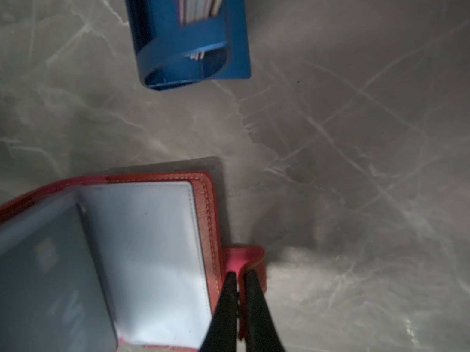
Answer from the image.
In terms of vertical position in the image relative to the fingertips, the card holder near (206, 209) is further up.
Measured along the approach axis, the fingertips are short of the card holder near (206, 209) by 2 cm.
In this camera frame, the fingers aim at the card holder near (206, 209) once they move up.
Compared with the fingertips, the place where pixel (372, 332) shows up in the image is lower.
